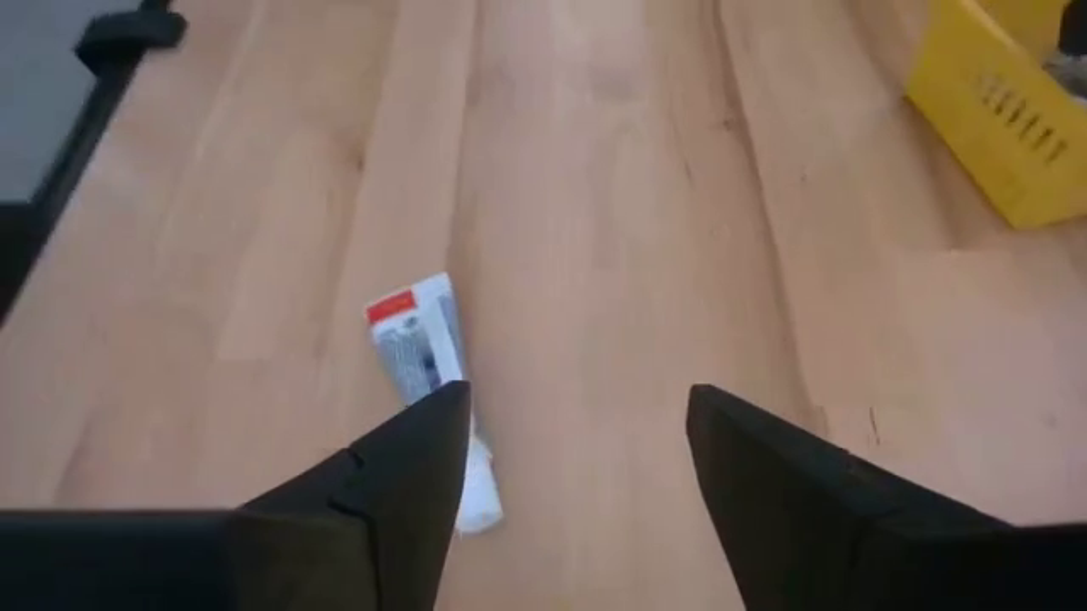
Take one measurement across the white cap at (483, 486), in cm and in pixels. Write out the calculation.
Real size ≈ 2.7 cm
Edges: (476, 532), (490, 452)
Size in pixels = √((490 - 476)² + (532 - 452)²) = 81 px
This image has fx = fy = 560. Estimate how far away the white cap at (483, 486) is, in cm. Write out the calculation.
Distance from the camera = focal length × real size / size in pixels = 560 × 2.7 / 81 = 18.7 cm
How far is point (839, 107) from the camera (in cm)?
26.4
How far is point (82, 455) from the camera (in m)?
0.21
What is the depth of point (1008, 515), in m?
0.18
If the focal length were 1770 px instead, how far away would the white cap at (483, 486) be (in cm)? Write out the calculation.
Distance from the camera = focal length × real size / size in pixels = 1770 × 2.7 / 81 = 59.0 cm
